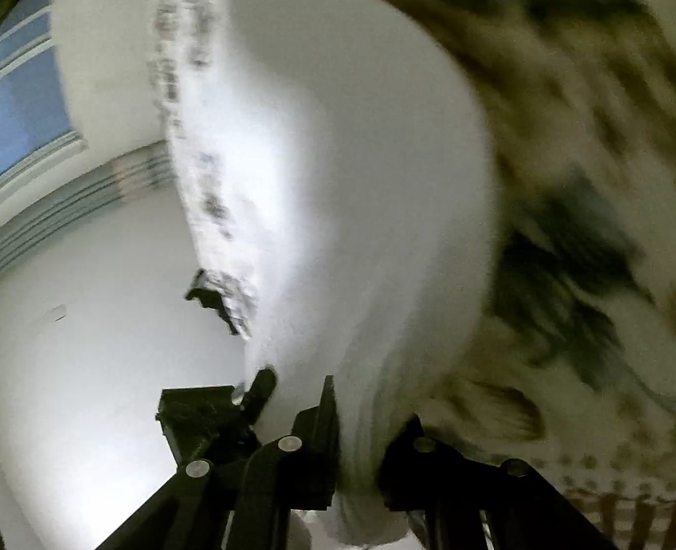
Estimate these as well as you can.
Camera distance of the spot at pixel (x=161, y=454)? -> Roughly 3.7 ft.
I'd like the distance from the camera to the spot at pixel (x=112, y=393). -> The camera is 3.8 ft from the spot at pixel (x=112, y=393).
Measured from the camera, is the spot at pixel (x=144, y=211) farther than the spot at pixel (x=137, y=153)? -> yes
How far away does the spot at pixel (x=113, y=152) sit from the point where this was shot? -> Roughly 4.0 ft from the viewpoint.
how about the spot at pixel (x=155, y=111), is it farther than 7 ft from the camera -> no
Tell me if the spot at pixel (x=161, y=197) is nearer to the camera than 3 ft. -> no
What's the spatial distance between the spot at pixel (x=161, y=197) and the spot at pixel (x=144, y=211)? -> approx 0.5 ft
